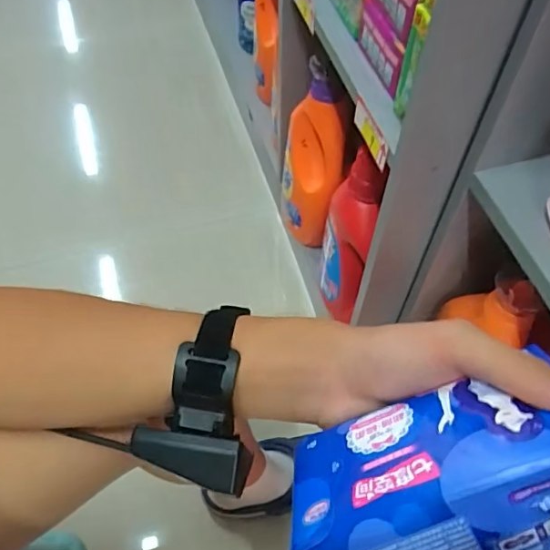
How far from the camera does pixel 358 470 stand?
0.764 feet

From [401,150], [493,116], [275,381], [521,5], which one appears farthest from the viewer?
[401,150]

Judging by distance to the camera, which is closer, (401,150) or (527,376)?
(527,376)

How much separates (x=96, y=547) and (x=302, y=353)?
68.7 cm

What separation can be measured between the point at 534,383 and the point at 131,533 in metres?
0.752

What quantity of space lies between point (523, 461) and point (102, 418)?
22.6cm

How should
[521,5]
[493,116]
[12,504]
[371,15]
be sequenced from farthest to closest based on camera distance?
[371,15] → [493,116] → [521,5] → [12,504]

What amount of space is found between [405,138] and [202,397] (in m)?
0.354

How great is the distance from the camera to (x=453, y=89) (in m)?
0.484

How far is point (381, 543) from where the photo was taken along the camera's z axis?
0.684ft

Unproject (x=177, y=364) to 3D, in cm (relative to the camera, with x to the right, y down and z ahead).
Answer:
(-5.6, 5.2, 28.9)

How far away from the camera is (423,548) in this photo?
0.680ft

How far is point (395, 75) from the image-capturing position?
0.566 m

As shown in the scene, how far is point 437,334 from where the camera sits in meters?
0.255

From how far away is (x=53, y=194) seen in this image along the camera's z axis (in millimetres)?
2158

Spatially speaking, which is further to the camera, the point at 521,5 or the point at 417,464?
the point at 521,5

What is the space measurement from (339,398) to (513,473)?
10.3cm

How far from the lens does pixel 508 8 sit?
16.50 inches

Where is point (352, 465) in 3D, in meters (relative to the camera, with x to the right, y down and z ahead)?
(0.037, 0.092, 0.238)

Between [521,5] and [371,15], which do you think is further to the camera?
[371,15]

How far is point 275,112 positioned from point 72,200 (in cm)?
133.0

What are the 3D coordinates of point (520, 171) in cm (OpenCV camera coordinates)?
(23.9, -9.7, 52.1)

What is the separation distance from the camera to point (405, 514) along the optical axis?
0.679 ft
